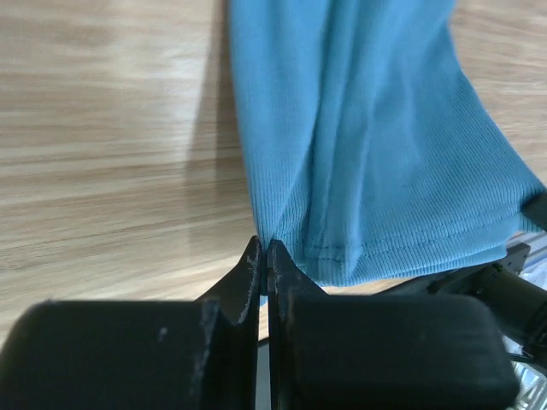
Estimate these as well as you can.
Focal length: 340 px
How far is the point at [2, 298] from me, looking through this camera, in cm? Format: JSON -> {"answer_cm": 13.0}
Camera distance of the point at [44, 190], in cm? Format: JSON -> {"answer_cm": 12.4}
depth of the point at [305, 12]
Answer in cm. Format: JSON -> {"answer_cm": 15.3}
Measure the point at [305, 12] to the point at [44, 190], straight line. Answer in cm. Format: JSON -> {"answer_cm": 13.3}
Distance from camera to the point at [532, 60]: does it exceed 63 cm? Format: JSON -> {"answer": false}
